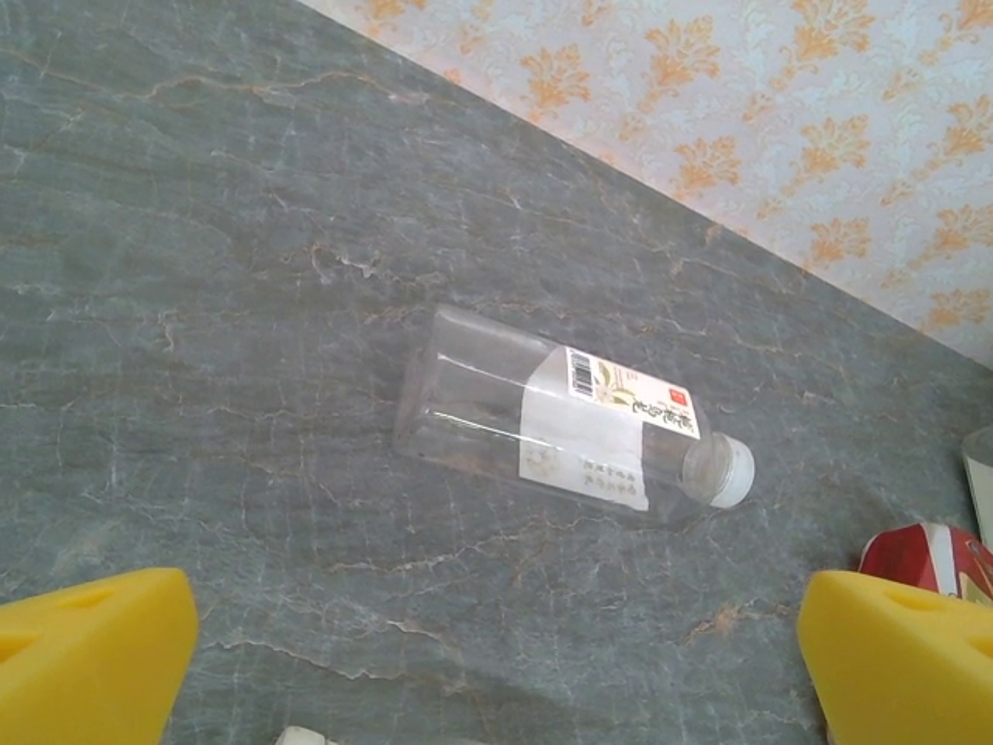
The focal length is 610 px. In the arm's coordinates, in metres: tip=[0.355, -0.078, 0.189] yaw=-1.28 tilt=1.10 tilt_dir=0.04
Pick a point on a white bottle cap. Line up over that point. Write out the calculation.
White bottle cap: pixel (739, 477)
Where the gripper would land: (293, 704)
Gap right in the image ≈ 0.208 m
Gap up in the image ≈ 0.113 m
Image right, in the arm's axes = (cos(yaw), sin(yaw)) = (cos(-1.28), sin(-1.28)) = (0.287, -0.958)
Image up, in the arm's axes = (-sin(yaw), cos(yaw)) = (0.958, 0.287)
Move = gap right × image right + gap up × image up = 0.208 × (0.287, -0.958) + 0.113 × (0.958, 0.287) = (0.168, -0.167) m
Goal = tip + move = (0.355, -0.078) + (0.168, -0.167) = (0.523, -0.245) m
Distance to move = √(0.168² + (-0.167)²) = 0.237 m
Lined up to begin with (within 0.02 m)? 0.237 ≥ 0.02, so no
